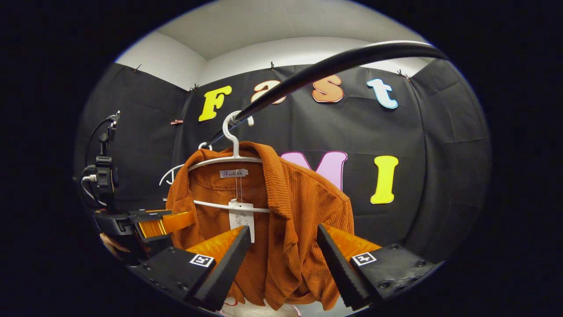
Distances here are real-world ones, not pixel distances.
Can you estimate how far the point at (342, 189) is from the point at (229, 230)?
56.5 cm
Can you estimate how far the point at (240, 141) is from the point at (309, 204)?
70.4 cm
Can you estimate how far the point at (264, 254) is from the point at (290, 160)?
55.5 cm
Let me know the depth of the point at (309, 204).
19.5 cm
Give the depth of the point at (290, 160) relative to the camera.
71.8 cm
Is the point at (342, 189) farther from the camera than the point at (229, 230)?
yes
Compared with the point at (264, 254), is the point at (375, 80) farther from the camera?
yes
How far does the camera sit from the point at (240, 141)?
80.1 cm
